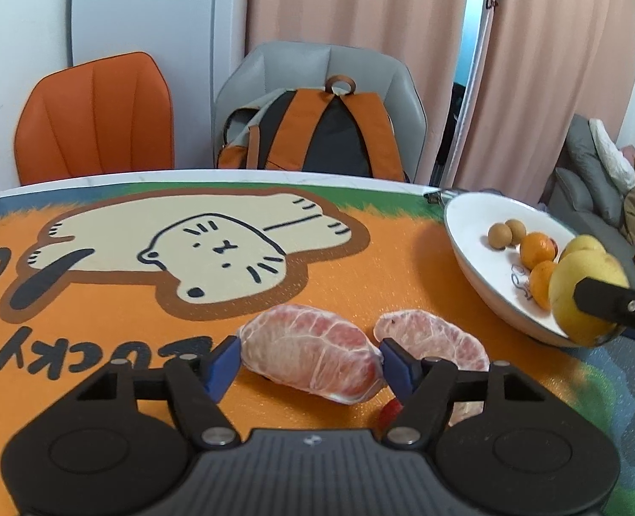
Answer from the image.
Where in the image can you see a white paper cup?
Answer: I don't see a white paper cup.
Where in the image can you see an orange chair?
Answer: (98, 116)
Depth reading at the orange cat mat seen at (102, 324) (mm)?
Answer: Estimated at 177mm.
